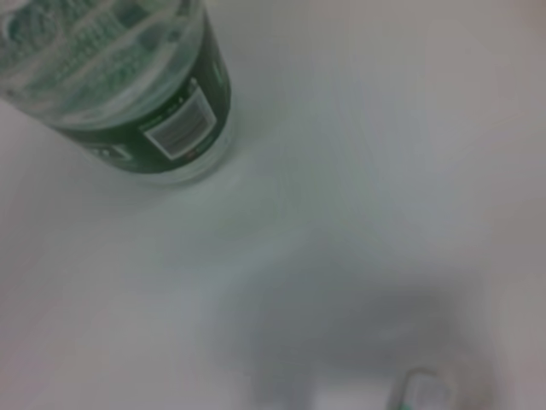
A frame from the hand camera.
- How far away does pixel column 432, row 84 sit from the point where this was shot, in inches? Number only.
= 8.7
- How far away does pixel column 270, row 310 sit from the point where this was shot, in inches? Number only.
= 8.1
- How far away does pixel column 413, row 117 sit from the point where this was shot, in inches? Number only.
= 8.6
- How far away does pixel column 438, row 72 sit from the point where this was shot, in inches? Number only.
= 8.7
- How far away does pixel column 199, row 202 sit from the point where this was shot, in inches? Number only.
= 8.5
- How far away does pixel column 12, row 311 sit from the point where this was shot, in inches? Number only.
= 8.4
